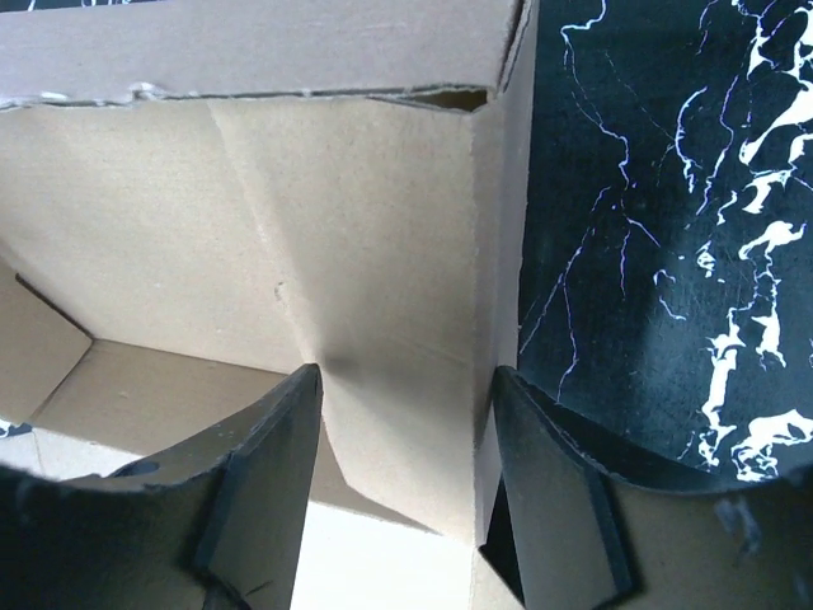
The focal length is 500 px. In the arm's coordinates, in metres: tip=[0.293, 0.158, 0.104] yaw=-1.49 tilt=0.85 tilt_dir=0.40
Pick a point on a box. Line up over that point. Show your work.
Box: pixel (258, 189)
Spot straight below the gripper: (405, 375)
Error right in the image ≈ -0.019 m
Error up in the image ≈ 0.050 m
Image right, in the arm's axes = (cos(yaw), sin(yaw)) = (cos(-1.49), sin(-1.49)) = (0.081, -0.997)
Image up, in the arm's axes = (-sin(yaw), cos(yaw)) = (0.997, 0.081)
Move = error right × image right + error up × image up = -0.019 × (0.081, -0.997) + 0.050 × (0.997, 0.081) = (0.048, 0.023) m
Target = tip + move = (0.293, 0.158) + (0.048, 0.023) = (0.341, 0.181) m
Length of the move = √(0.048² + 0.023²) = 0.053 m
Already lined up (within 0.02 m)? 0.053 ≥ 0.02, so no
